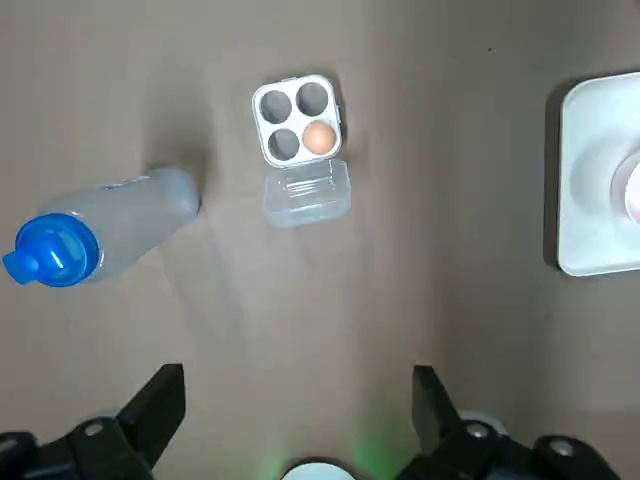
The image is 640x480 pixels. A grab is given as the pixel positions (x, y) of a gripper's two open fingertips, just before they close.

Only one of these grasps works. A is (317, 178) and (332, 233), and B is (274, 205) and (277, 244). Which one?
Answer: A

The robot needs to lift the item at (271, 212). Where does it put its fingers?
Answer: [[305, 187], [313, 227]]

